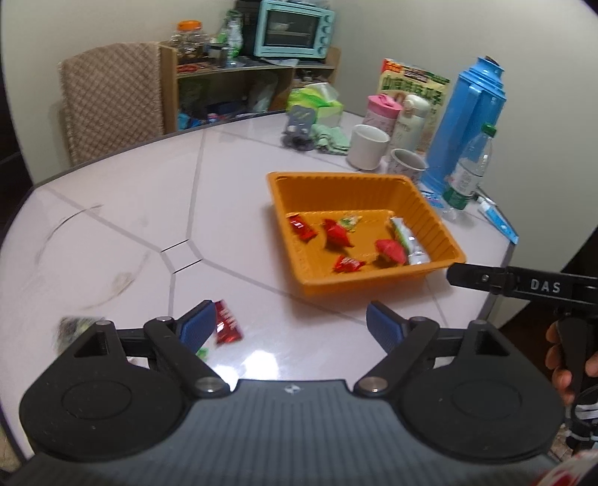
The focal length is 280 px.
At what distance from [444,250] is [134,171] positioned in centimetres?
59.5

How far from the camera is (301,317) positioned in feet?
1.123

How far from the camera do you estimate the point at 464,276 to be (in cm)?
19.3

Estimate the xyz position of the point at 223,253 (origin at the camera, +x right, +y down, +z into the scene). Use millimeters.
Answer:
(-99, 24, 394)

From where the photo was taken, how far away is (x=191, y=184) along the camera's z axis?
48.9cm

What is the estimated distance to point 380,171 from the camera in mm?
629

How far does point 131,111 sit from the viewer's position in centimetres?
94.5

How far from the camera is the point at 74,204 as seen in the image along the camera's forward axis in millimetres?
407

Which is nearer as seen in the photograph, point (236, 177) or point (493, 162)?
point (236, 177)

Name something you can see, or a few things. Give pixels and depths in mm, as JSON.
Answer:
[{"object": "orange tray", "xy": [347, 183], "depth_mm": 468}, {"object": "chair", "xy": [111, 104], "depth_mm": 869}, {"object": "loose red candy", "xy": [227, 323], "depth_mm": 307}, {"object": "toaster oven", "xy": [293, 31], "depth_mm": 1127}, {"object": "silver-green packet", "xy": [407, 241], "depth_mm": 430}]

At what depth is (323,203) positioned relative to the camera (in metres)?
0.477

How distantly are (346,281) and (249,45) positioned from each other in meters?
1.263

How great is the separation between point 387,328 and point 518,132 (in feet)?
3.919

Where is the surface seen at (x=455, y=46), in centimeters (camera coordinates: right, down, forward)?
(70.5, -81.8, 83.8)

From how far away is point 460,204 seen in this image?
50.6cm

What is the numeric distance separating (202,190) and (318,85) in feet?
1.474

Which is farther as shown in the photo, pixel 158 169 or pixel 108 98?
pixel 108 98

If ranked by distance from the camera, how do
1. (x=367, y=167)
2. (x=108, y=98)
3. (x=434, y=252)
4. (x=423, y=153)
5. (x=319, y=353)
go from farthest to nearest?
(x=108, y=98), (x=423, y=153), (x=367, y=167), (x=434, y=252), (x=319, y=353)
